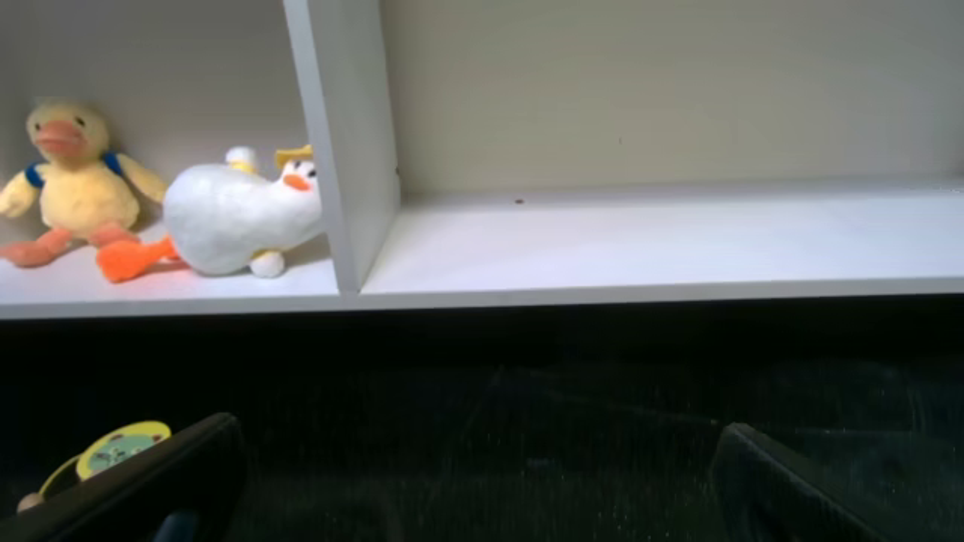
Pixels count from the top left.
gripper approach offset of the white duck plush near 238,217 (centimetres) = 22.7
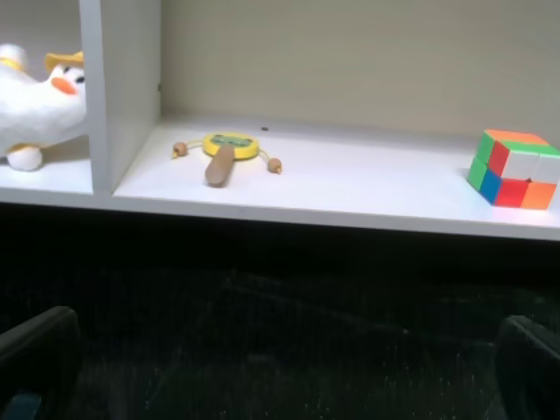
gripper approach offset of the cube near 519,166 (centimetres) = 24.4
